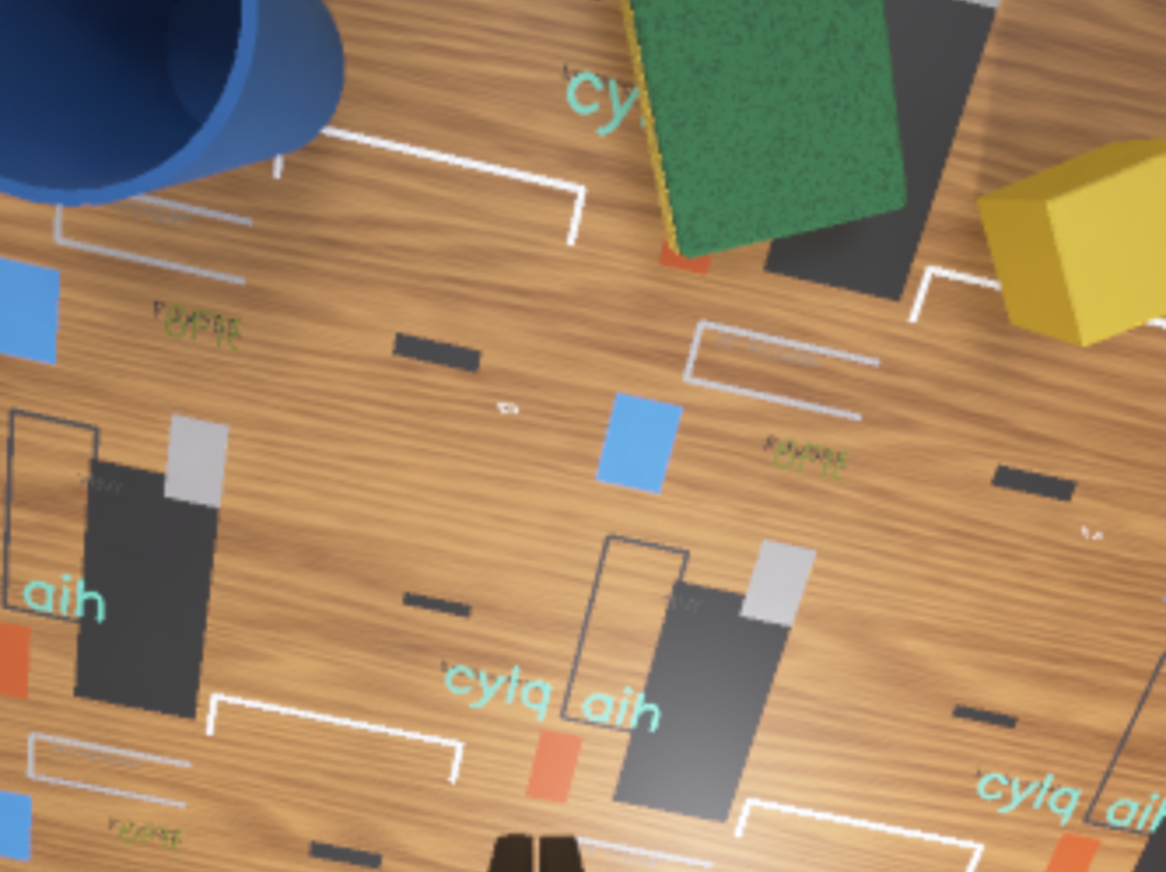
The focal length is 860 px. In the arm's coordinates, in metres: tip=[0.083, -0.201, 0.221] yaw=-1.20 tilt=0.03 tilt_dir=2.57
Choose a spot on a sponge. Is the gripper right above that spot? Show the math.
Sponge: pixel (758, 33)
Spot straight below the gripper: (558, 431)
Error right in the picture ≈ 0.052 m
Error up in the picture ≈ 0.122 m
Picture right, in the arm's axes = (cos(yaw), sin(yaw)) = (cos(-1.20), sin(-1.20)) = (0.362, -0.932)
Picture up, in the arm's axes = (-sin(yaw), cos(yaw)) = (0.932, 0.362)
Move = error right * picture right + error up * picture up = 0.052 * (0.362, -0.932) + 0.122 * (0.932, 0.362) = (0.133, -0.004) m
New position = tip + move = (0.083, -0.201) + (0.133, -0.004) = (0.216, -0.205) m
Distance to move = sqrt(0.133^2 + (-0.004)^2) = 0.133 m
Lined up (within 0.02 m)? 0.133 >= 0.02, so no
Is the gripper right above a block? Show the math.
Block: pixel (1111, 239)
Spot straight below the gripper: (558, 431)
Error right in the picture ≈ 0.150 m
Error up in the picture ≈ 0.071 m
Picture right, in the arm's axes = (cos(yaw), sin(yaw)) = (cos(-1.20), sin(-1.20)) = (0.362, -0.932)
Picture up, in the arm's axes = (-sin(yaw), cos(yaw)) = (0.932, 0.362)
Move = error right * picture right + error up * picture up = 0.150 * (0.362, -0.932) + 0.071 * (0.932, 0.362) = (0.120, -0.114) m
New position = tip + move = (0.083, -0.201) + (0.120, -0.114) = (0.203, -0.315) m
Distance to move = sqrt(0.120^2 + (-0.114)^2) = 0.166 m
Lined up (within 0.02 m)? 0.166 >= 0.02, so no
